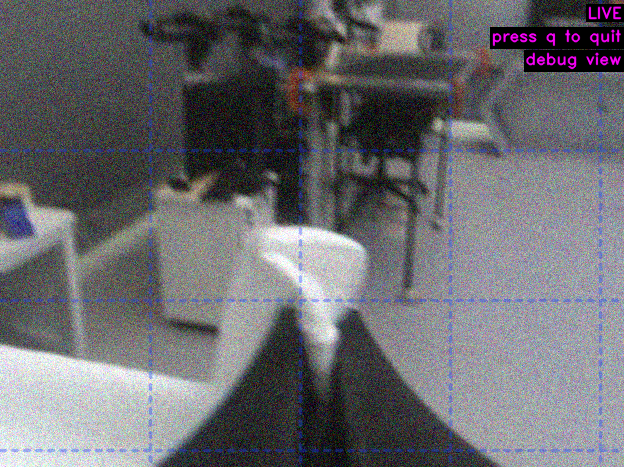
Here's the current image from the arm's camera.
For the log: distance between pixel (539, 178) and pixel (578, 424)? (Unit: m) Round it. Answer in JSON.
{"answer_m": 2.7}
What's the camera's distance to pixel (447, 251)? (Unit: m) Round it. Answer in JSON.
{"answer_m": 3.3}
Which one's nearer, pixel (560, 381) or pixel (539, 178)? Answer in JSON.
{"answer": "pixel (560, 381)"}
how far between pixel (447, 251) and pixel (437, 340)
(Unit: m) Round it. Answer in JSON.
{"answer_m": 0.9}
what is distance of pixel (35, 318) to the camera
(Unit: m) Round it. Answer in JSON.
{"answer_m": 2.4}
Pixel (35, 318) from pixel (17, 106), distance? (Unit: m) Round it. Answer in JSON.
{"answer_m": 0.9}
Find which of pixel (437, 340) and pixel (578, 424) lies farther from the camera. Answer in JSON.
{"answer": "pixel (437, 340)"}
